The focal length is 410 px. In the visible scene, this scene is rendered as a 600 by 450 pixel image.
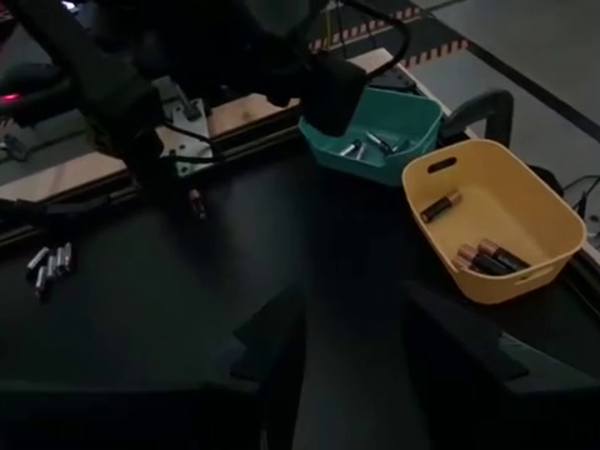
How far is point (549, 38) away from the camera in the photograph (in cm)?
213.2

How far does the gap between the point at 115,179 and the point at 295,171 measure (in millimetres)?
265

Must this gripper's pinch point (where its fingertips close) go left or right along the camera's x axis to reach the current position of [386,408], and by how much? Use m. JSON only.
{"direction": "right", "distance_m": 0.054}

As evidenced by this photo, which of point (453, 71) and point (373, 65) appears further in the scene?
point (453, 71)

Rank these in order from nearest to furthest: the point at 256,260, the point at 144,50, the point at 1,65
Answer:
1. the point at 144,50
2. the point at 256,260
3. the point at 1,65

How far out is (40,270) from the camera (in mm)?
506

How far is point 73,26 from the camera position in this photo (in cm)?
42.1

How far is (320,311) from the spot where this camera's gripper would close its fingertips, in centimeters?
28.2

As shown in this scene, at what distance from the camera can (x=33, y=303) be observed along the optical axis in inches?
18.86

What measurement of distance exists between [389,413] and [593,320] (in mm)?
182

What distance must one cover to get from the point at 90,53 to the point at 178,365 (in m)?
0.34

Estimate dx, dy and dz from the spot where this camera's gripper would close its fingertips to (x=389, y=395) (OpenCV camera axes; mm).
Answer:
(58, 117, 210)

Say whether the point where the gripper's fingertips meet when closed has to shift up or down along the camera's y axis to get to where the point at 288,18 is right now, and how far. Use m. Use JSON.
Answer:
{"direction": "up", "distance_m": 0.154}

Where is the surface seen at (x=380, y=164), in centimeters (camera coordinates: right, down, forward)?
(9.7, -7.3, 48.5)

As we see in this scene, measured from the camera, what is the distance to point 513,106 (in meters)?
0.48

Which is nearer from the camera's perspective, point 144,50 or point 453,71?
point 144,50

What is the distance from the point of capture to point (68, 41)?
41.9 cm

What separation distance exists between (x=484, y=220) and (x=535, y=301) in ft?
0.31

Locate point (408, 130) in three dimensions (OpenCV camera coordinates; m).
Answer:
(0.136, -0.118, 0.503)

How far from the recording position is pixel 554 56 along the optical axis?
2011mm

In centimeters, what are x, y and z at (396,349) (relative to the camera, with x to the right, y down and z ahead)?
(8.3, 10.6, 34.3)

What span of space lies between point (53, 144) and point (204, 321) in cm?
260.0

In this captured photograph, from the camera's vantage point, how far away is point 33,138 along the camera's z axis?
2.61m

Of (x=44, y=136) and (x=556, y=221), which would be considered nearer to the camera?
(x=556, y=221)

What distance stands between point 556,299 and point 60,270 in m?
0.54

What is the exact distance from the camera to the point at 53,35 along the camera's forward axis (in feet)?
1.35

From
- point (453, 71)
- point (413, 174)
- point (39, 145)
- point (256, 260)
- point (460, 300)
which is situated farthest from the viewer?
point (39, 145)
